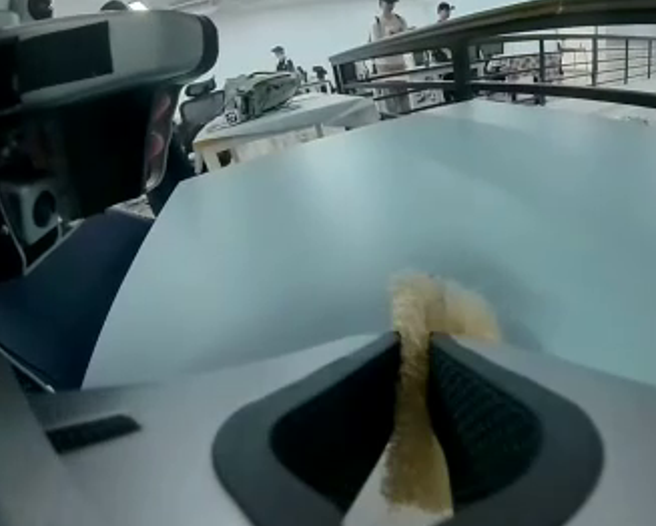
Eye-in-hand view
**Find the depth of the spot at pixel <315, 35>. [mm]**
5025 millimetres.

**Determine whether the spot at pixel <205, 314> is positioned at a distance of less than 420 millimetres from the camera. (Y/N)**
Y

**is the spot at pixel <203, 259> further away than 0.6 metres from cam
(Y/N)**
N

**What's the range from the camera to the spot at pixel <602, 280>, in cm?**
I'd estimate 15.9 centimetres.

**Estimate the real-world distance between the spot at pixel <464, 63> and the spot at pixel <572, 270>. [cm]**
Roughly 98.3 centimetres.

